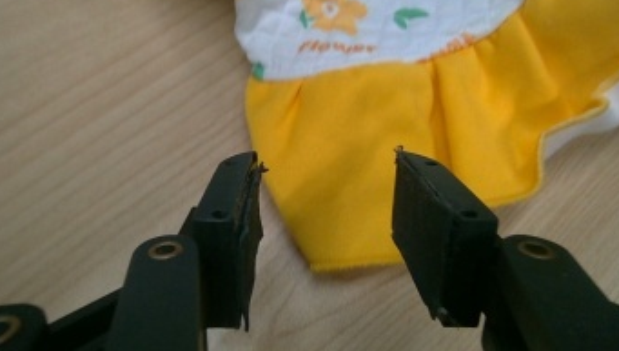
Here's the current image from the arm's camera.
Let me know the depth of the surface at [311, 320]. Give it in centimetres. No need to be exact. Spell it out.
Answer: thirteen centimetres
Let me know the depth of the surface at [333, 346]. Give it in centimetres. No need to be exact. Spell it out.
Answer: thirteen centimetres
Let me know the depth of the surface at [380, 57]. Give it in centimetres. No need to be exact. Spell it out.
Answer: sixteen centimetres
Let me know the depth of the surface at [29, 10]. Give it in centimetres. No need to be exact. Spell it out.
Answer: eighteen centimetres
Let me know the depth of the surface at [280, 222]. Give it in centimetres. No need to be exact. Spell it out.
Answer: fourteen centimetres
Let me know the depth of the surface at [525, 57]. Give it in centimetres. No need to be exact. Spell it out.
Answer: seventeen centimetres
